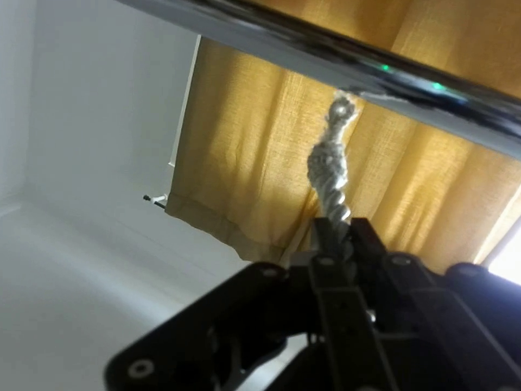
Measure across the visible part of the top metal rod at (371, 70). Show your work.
Physical span ≈ 2.4 cm
Edge pixels: (362, 98), (379, 49)
Span in pixels = √((379 - 362)² + (98 - 49)²) = 52 px
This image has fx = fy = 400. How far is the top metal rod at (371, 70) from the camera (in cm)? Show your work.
Distance from the camera = focal length × physical span / span in pixels = 400 × 2.4 / 52 = 18.5 cm
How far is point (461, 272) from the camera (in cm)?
11.9
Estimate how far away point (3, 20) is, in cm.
135.0
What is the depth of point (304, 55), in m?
0.198
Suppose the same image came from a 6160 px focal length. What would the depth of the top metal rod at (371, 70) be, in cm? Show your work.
Distance from the camera = focal length × physical span / span in pixels = 6160 × 2.4 / 52 = 284.3 cm
